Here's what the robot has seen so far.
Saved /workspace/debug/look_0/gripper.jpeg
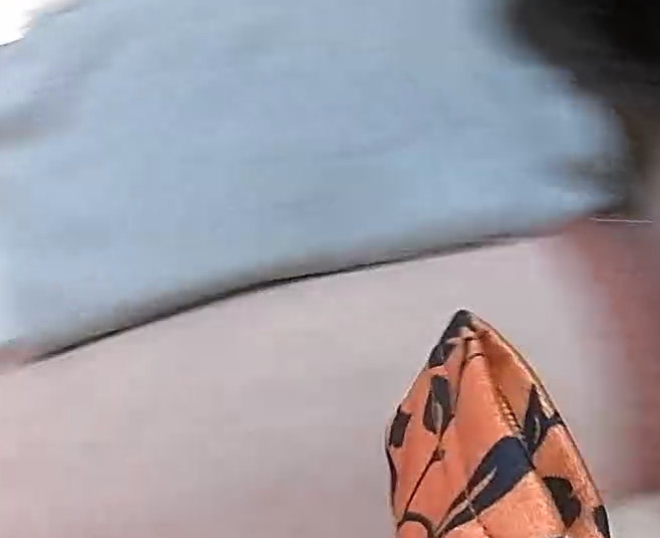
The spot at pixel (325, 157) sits 23.1 in from the camera.
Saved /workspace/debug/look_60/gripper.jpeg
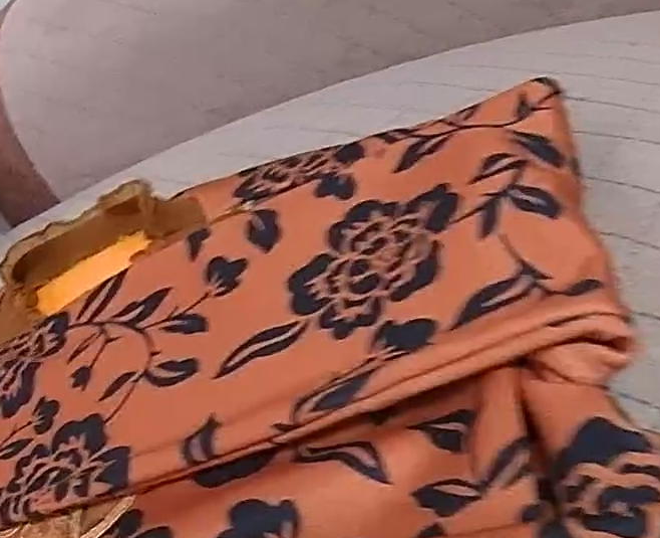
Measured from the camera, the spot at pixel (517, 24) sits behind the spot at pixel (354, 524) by 12.9 in.
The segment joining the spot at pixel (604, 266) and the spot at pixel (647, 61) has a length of 10.0 in.
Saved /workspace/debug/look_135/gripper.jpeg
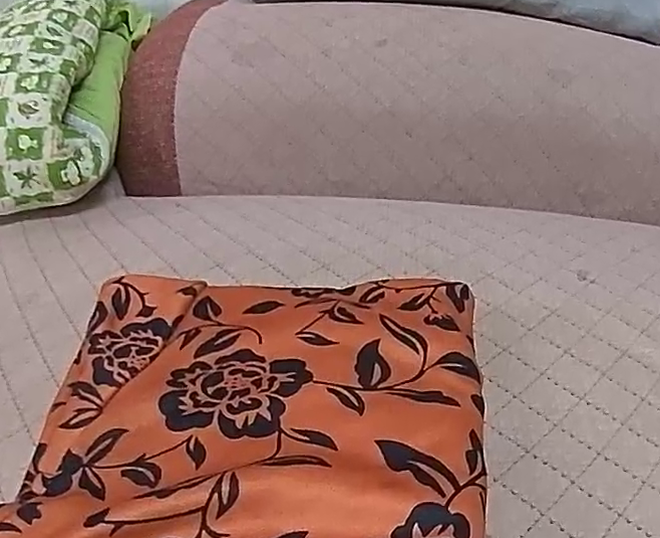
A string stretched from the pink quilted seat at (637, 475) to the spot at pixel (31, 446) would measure 15.4 in.
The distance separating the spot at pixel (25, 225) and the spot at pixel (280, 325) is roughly 18.6 in.
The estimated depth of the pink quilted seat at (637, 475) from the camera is 13.1 in.
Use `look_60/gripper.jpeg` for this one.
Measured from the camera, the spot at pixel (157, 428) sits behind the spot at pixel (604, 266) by 1.5 in.
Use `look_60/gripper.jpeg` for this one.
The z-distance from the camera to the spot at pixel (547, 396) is 6.2 in.
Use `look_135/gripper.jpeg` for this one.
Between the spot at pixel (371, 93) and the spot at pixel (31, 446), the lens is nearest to the spot at pixel (31, 446).
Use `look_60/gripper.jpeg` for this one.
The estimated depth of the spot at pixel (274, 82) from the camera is 20.6 in.
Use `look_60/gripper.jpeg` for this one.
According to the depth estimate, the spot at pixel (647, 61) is 14.0 in from the camera.
